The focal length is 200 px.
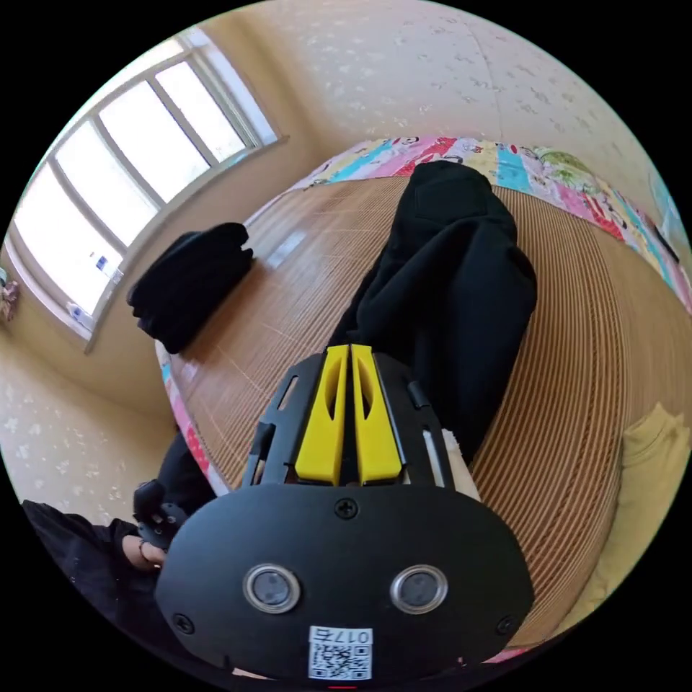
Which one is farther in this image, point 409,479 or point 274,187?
point 274,187

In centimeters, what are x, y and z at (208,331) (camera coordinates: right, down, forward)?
(-30.2, -4.7, 37.7)

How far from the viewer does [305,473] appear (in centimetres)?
5.8

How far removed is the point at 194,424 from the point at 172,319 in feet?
0.903

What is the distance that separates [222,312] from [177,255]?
184 millimetres

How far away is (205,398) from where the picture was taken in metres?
0.294

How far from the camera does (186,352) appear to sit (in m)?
0.382

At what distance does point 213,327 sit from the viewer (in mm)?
376

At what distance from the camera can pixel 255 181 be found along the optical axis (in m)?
1.009

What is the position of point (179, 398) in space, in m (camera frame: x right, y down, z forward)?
(-0.342, 0.092, 0.320)

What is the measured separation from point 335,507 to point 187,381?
0.431 m

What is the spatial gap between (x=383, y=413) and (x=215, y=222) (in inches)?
60.67

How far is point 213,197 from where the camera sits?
34.97 inches

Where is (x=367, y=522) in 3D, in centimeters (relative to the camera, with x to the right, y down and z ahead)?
(0.5, 4.3, 4.0)

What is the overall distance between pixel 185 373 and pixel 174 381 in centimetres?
4.7

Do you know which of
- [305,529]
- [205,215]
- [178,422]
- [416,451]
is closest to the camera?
[305,529]

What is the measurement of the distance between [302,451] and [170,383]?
0.485 metres

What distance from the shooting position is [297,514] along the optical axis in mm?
42

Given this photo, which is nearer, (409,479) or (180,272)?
(409,479)

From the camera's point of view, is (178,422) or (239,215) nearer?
(178,422)

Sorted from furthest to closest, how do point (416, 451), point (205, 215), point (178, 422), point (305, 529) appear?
1. point (205, 215)
2. point (178, 422)
3. point (416, 451)
4. point (305, 529)

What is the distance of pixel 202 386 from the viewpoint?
0.309 meters

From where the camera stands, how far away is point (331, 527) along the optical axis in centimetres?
3.9
